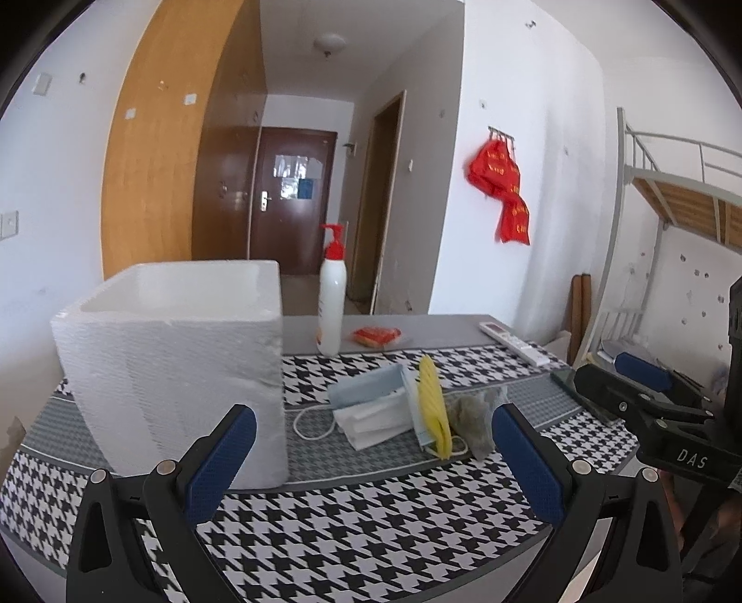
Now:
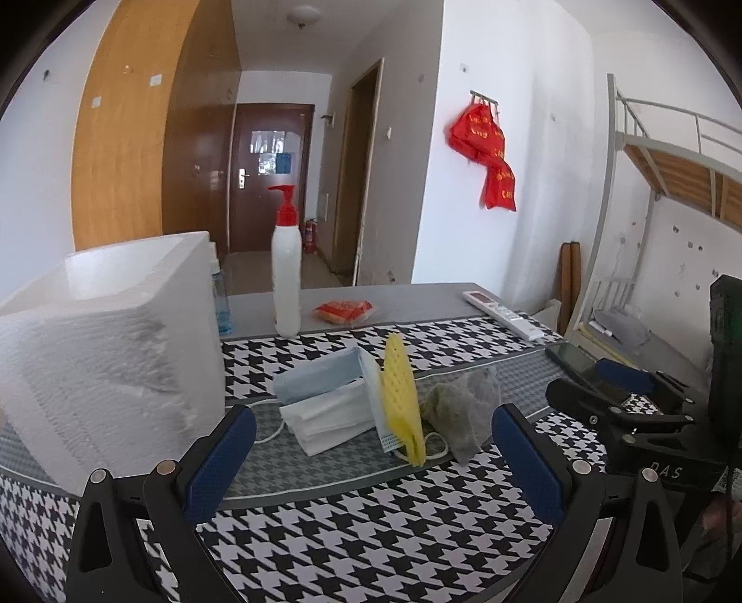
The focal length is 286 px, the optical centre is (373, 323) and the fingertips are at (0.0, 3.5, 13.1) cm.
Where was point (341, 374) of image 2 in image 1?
[385, 385]
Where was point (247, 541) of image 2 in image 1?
[307, 516]
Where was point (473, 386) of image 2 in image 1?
[488, 401]
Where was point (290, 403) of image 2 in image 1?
[341, 408]
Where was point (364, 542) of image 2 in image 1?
[404, 516]
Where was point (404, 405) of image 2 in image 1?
[438, 408]
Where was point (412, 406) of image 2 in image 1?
[443, 411]
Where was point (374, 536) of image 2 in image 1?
[412, 512]
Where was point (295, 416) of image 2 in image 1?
[348, 417]
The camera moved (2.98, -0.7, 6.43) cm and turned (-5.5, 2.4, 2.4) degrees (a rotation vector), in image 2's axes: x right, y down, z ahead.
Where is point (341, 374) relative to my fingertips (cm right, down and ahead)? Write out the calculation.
Same point in image 1: (385, 385)
Lens distortion: small
Corrected for the turn = (385, 385) rotated by (5.5, -2.4, -2.4) degrees = (375, 356)
Parallax in x = 375 − 341 = 34 px
Pixels from centre = 375 − 373 = 2 px
Depth = (focal length × move right − pixels from centre × move ahead) ÷ parallax = (286 × 2.98 − 2 × 6.43) ÷ 34 = (852.28 − 12.86) ÷ 34 = 839.42 ÷ 34 = 24.7 cm
Right of the camera = (x − centre x) × depth ÷ focal length = (341 − 373) × 24.7 ÷ 286 = -2.8 cm
Down from the camera = (y − centre y) × depth ÷ focal length = (374 − 323) × 24.7 ÷ 286 = 4.4 cm
From the fingertips = (right, down, depth) − fingertips = (-2.8, 4.4, 24.7) − (0.0, 3.5, 13.1) = (-2.8, 0.9, 11.6) cm
Between the fingers? no
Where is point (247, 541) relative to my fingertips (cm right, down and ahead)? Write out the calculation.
Same point in image 1: (307, 516)
Lens distortion: too large to triangulate
Depth ≈ 13.8 cm
Right of the camera ≈ -8.6 cm
Down from the camera ≈ 14.8 cm
From the fingertips = (right, down, depth) − fingertips = (-8.6, 14.8, 13.8) − (0.0, 3.5, 13.1) = (-8.6, 11.3, 0.7) cm
Between the fingers? no
